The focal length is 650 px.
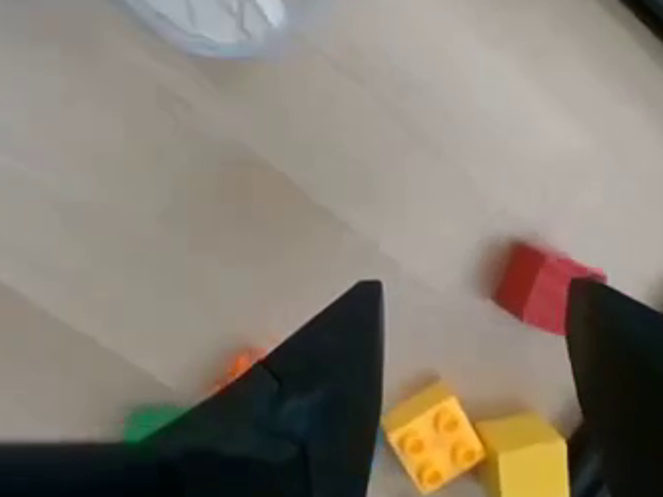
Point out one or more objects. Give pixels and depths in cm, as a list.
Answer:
- red brick [542,284]: 24.9 cm

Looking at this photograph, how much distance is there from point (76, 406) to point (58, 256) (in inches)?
2.33

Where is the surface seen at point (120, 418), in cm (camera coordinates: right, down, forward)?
(-8.2, 6.7, 27.1)

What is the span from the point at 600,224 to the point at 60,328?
22.6cm

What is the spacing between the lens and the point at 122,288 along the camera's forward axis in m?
0.263

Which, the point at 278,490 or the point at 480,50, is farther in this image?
the point at 480,50

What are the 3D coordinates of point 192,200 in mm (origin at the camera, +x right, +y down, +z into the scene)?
(-53, -19, 260)

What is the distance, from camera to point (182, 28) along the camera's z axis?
248mm

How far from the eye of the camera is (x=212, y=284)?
0.873ft

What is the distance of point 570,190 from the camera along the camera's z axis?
27.3cm

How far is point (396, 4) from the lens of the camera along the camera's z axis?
252 mm

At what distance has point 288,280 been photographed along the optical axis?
26.9 centimetres

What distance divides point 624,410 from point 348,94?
19.8cm

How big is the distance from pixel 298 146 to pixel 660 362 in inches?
8.00

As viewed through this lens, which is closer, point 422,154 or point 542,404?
point 422,154

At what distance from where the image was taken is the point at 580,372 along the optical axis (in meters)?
0.096

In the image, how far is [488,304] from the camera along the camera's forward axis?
0.918 ft

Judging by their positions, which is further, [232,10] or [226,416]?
[232,10]
